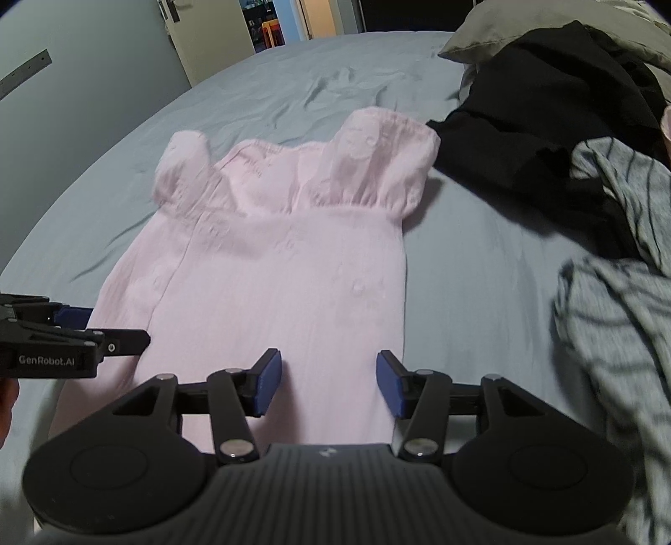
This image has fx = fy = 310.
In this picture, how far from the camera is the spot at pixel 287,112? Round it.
43 cm
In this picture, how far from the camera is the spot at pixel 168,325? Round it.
20 cm
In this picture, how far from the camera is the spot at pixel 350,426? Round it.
15 cm
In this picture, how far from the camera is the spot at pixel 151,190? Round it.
37 cm
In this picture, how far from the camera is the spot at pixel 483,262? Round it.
20 cm
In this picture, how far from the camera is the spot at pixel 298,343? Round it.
18 cm
